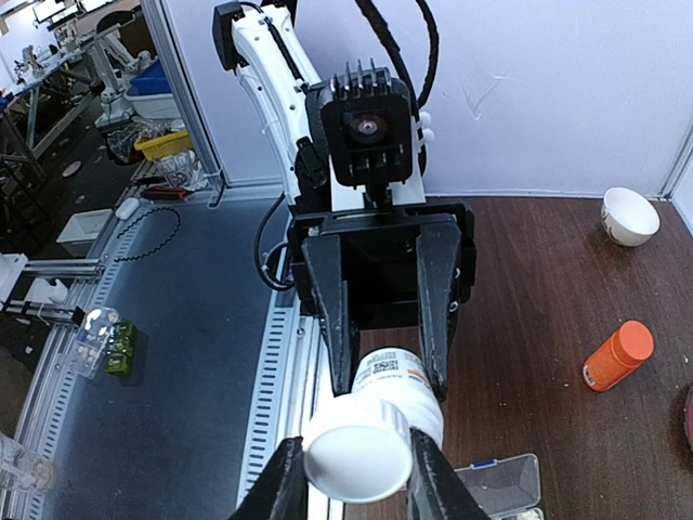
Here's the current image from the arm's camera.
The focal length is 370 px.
The range from the camera to point 257,366 is 47.5 centimetres.
The estimated distance from point 63,172 to point 470,274 is 359.9 centimetres.
From where the picture was taken, point 470,274 is about 20.7 centimetres away.
The distance between the lens and point 383,87 is 12.4 centimetres.
From the lens, point 605,186 is about 67.6 centimetres away.
